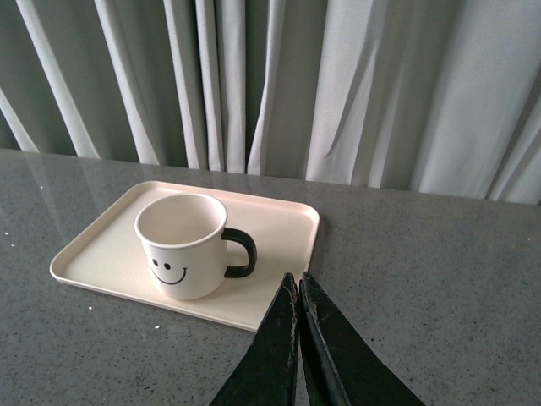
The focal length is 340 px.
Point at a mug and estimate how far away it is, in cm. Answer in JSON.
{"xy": [181, 228], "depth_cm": 40.4}
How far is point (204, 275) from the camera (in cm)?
35.3
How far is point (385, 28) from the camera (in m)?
0.406
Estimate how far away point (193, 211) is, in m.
0.400
